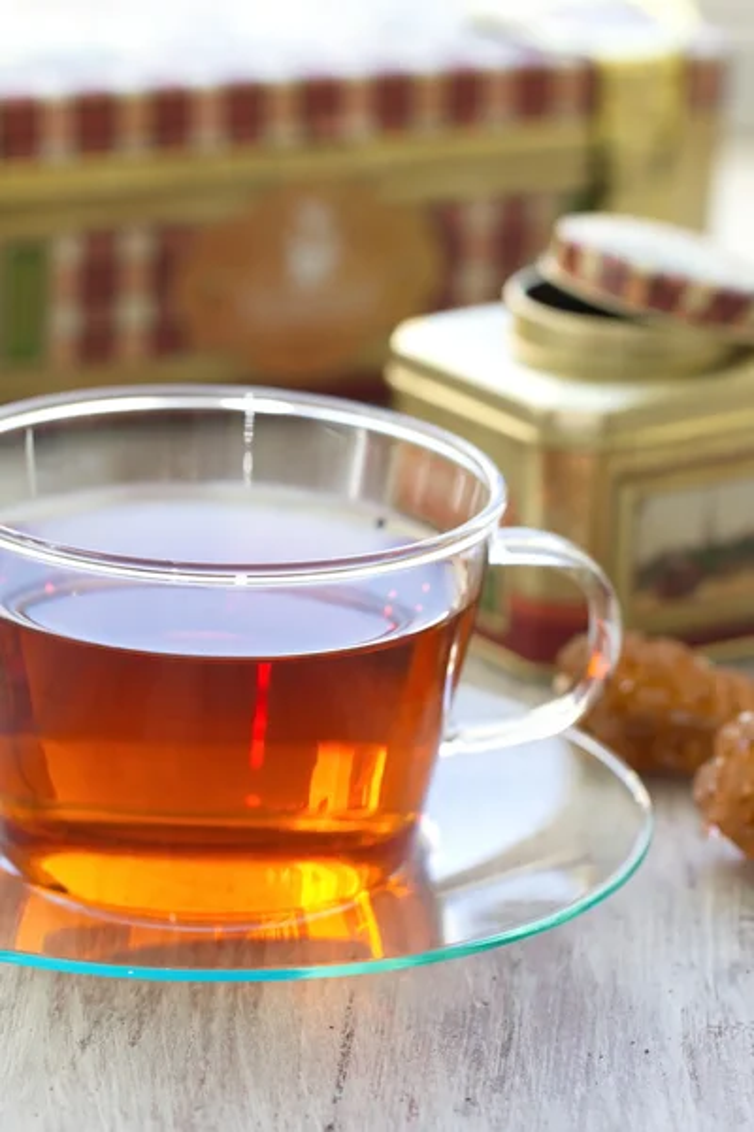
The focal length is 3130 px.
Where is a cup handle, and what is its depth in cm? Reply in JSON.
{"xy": [598, 642], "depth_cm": 54.9}
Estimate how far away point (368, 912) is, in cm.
51.8
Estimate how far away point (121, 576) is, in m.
0.498
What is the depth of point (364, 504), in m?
0.573
